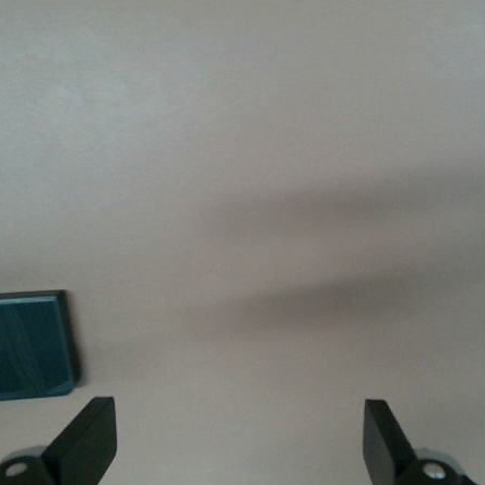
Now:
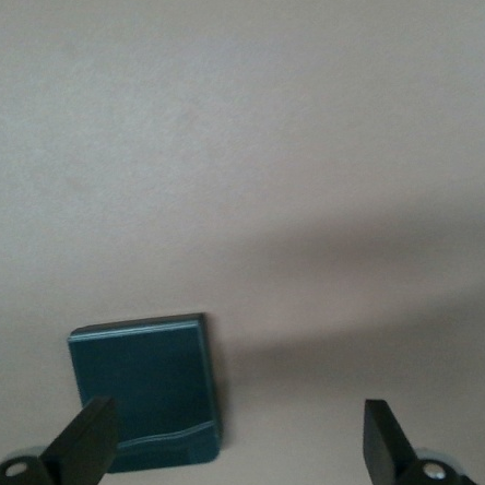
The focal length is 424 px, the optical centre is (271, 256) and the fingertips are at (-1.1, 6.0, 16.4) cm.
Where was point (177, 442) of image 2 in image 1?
[44, 383]
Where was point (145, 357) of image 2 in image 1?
[16, 321]
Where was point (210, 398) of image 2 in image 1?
[66, 354]
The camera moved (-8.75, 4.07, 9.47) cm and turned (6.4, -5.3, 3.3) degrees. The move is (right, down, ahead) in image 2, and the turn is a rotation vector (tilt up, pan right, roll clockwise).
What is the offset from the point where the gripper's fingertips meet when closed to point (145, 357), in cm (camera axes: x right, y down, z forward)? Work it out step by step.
Same point in image 1: (16, 321)
Lens distortion: small
With the camera's turn undone = (16, 321) rotated by (-6.4, 5.3, -3.3) degrees = (67, 379)
Shift in x = 67 - 145 = -78 px
Pixels from centre = 67 - 271 = -204 px
Depth = (focal length · move right - pixels from centre · move ahead) / shift = (424 · (-8.75) - (-204) · 9.47) / (-78) = (-3710 - (-1931.88)) / (-78) = -1778.12 / (-78) = 22.8 cm
Right of the camera = (x - centre x) · depth / focal length = (145 - 271) · 22.8 / 424 = -6.8 cm
Down from the camera = (y - centre y) · depth / focal length = (357 - 256) · 22.8 / 424 = 5.4 cm
Offset = (right, down, depth) - fingertips = (-6.8, 5.4, 22.8) - (-1.1, 6.0, 16.4) = (-5.7, -0.6, 6.4) cm
Is that point where the fingertips would close? no
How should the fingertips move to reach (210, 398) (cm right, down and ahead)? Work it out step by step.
Same point in image 1: (66, 354)
Lens distortion: small
With the camera's turn undone = (66, 354) rotated by (-6.4, 5.3, -3.3) degrees = (114, 411)
Shift in x = 114 - 210 = -96 px
Pixels from centre = 114 - 271 = -157 px
Depth = (focal length · move right - pixels from centre · move ahead) / shift = (424 · (-8.75) - (-157) · 9.47) / (-96) = (-3710 - (-1486.79)) / (-96) = -2223.21 / (-96) = 23.2 cm
Right of the camera = (x - centre x) · depth / focal length = (210 - 271) · 23.2 / 424 = -3.3 cm
Down from the camera = (y - centre y) · depth / focal length = (398 - 256) · 23.2 / 424 = 7.8 cm
Offset = (right, down, depth) - fingertips = (-3.3, 7.8, 23.2) - (-1.1, 6.0, 16.4) = (-2.2, 1.8, 6.8) cm
Is that point where the fingertips would close? no
